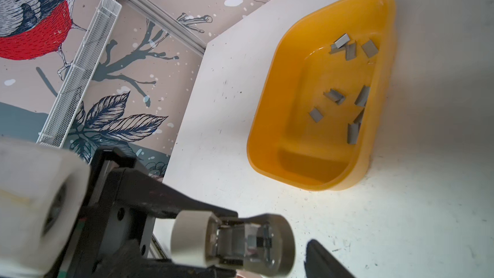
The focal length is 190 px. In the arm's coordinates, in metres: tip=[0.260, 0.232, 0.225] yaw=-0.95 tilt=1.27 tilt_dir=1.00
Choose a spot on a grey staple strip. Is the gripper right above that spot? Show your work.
Grey staple strip: pixel (362, 94)
Spot straight below the gripper: (219, 249)
Gap right in the picture ~ 0.066 m
Gap up in the picture ~ 0.183 m
Picture right, in the arm's axes = (cos(yaw), sin(yaw)) = (cos(-0.95), sin(-0.95)) = (0.582, -0.813)
Picture up, in the arm's axes = (-sin(yaw), cos(yaw)) = (0.813, 0.582)
Move = gap right * picture right + gap up * picture up = 0.066 * (0.582, -0.813) + 0.183 * (0.813, 0.582) = (0.187, 0.053) m
Target = tip + move = (0.260, 0.232) + (0.187, 0.053) = (0.447, 0.285) m
Distance to move = sqrt(0.187**2 + 0.053**2) = 0.194 m
Lined up (within 0.02 m)? 0.194 >= 0.02, so no
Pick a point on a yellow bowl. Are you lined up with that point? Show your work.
Yellow bowl: pixel (300, 151)
Spot straight below the gripper: (219, 249)
Gap right in the picture ~ -0.039 m (measured parallel to the ground, though from here the point appears right of the landing spot)
Gap up in the picture ~ 0.150 m
Picture right, in the arm's axes = (cos(yaw), sin(yaw)) = (cos(-0.95), sin(-0.95)) = (0.582, -0.813)
Picture up, in the arm's axes = (-sin(yaw), cos(yaw)) = (0.813, 0.582)
Move = gap right * picture right + gap up * picture up = -0.039 * (0.582, -0.813) + 0.150 * (0.813, 0.582) = (0.099, 0.119) m
Target = tip + move = (0.260, 0.232) + (0.099, 0.119) = (0.359, 0.351) m
Distance to move = sqrt(0.099**2 + 0.119**2) = 0.155 m
Lined up (within 0.02 m)? 0.155 >= 0.02, so no
